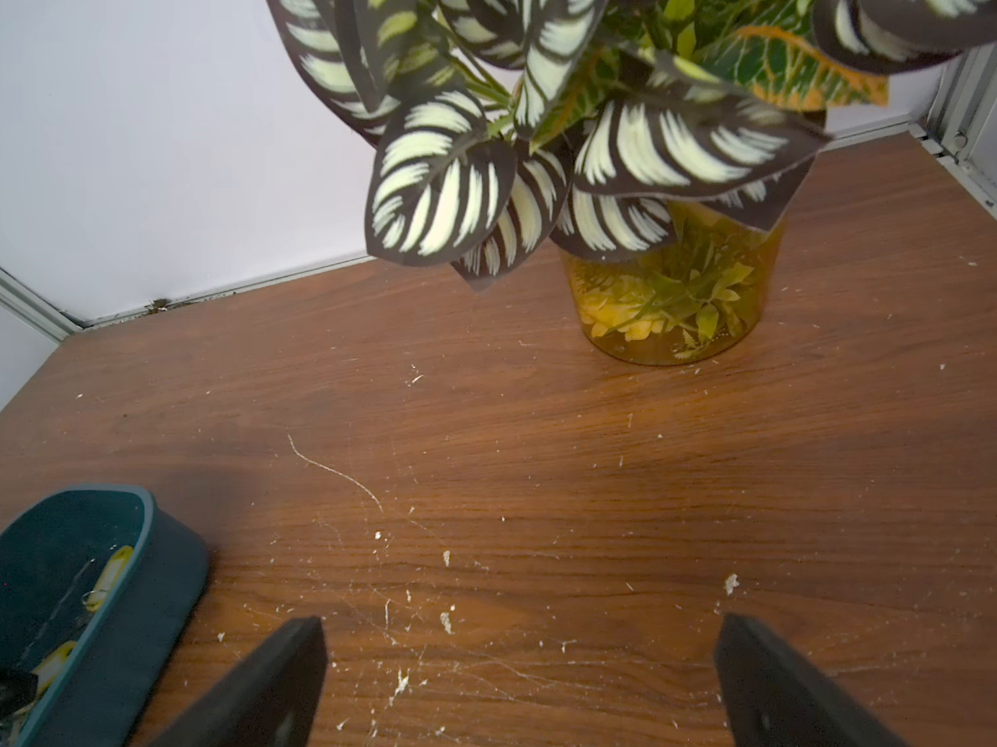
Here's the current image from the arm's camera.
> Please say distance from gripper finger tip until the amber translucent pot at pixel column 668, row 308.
About 23.8 centimeters.
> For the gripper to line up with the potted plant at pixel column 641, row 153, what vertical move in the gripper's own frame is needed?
Up 8.9 centimeters.
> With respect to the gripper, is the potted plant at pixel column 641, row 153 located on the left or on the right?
Right.
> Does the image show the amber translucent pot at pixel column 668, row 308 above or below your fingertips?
Above.
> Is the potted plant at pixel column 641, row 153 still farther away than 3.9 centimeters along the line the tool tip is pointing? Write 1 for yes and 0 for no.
1
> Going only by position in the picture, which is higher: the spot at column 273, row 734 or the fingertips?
The fingertips.
